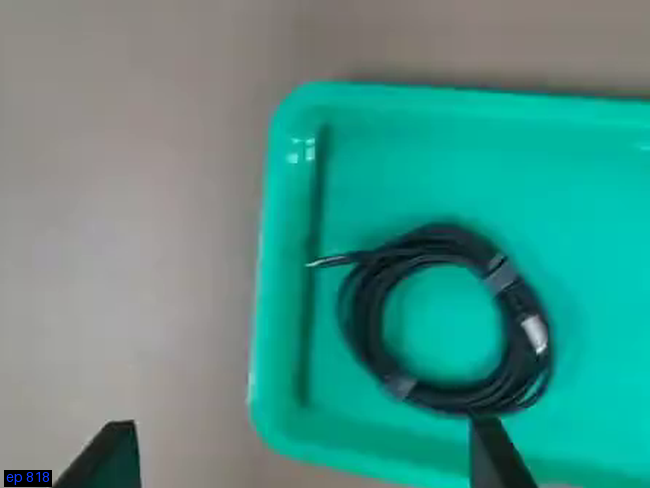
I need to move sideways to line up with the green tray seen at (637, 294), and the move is 19.8 centimetres to the right.
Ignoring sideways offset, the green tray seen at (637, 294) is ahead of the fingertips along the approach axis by 20.3 centimetres.
